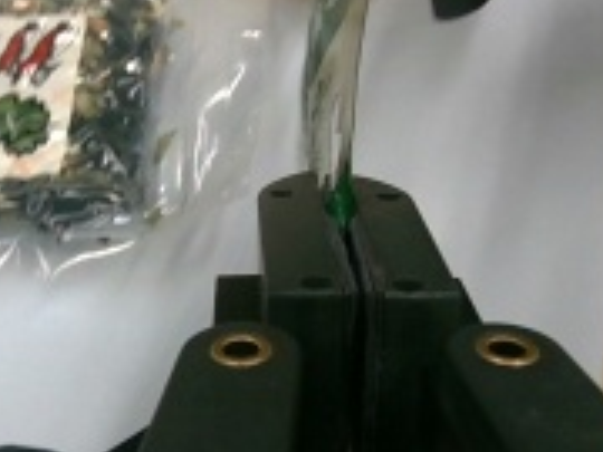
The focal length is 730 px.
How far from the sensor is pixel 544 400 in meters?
0.07

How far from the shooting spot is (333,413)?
0.09 metres

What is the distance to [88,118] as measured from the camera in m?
0.30

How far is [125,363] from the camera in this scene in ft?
0.83

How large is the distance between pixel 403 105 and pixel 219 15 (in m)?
0.10

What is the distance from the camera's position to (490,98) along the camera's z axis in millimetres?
337

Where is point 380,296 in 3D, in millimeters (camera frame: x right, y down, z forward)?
(9, 8, 81)

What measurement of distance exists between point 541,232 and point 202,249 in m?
0.14

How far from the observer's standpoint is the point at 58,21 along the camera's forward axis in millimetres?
335

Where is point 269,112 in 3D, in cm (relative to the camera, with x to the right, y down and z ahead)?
(-1.4, -5.0, 32.6)

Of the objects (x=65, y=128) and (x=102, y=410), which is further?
(x=65, y=128)

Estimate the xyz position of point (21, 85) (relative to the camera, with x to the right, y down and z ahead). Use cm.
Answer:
(-11.9, -5.9, 30.8)

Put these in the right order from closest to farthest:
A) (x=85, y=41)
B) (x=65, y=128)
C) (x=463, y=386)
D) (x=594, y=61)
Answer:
(x=463, y=386) < (x=65, y=128) < (x=85, y=41) < (x=594, y=61)

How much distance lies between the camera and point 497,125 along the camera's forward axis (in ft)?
1.07

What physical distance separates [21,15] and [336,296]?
30.8 cm

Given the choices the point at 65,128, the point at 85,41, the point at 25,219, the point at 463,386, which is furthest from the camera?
the point at 85,41

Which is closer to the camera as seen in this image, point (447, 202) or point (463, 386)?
point (463, 386)

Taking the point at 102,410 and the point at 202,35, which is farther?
the point at 202,35

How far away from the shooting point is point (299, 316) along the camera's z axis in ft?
0.27

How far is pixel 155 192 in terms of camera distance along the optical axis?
0.28m

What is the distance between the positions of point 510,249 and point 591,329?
0.140ft

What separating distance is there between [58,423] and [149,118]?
13.0 centimetres

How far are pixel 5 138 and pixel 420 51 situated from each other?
19.2 cm
